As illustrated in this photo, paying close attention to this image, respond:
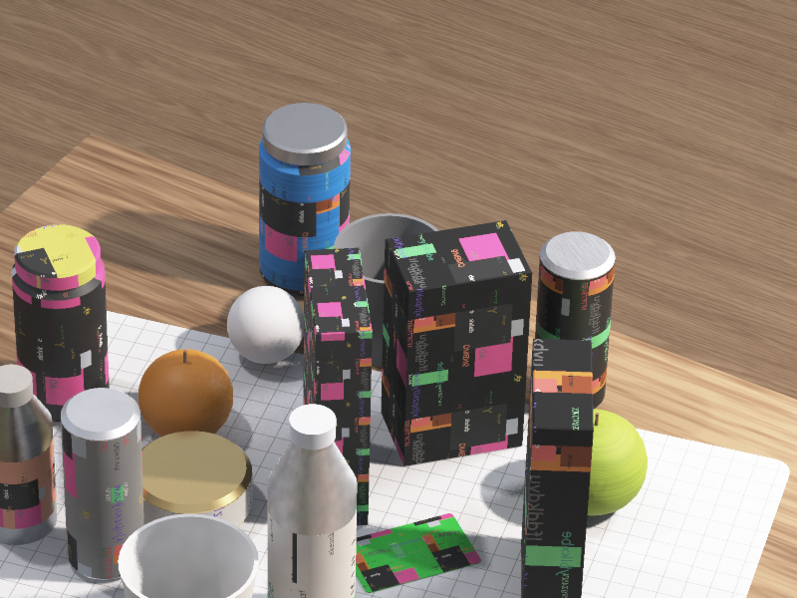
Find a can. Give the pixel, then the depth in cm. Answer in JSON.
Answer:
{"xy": [101, 478], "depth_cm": 236.9}

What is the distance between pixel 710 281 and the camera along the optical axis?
146.79 inches

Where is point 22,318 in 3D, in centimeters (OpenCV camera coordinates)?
(-26.4, 1.4, 250.7)

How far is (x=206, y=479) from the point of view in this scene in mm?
2462

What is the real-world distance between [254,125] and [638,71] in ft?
1.457

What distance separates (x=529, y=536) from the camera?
92.33 inches

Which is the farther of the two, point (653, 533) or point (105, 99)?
point (105, 99)

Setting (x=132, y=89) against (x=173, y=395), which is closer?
(x=173, y=395)

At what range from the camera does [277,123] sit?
2.616 metres

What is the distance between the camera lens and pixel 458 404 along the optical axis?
250.7 centimetres

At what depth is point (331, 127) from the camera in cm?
261.3

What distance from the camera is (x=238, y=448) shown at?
249.0cm

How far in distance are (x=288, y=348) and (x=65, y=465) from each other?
263 mm

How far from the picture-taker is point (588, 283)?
8.188 ft

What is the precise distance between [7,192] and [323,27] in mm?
464

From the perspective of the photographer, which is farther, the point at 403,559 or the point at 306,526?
the point at 403,559

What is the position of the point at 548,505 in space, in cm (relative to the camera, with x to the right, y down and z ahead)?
(9.8, 13.5, 232.8)

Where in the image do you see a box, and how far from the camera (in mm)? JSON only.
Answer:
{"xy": [557, 468], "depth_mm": 2307}

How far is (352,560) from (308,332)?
17.7 cm
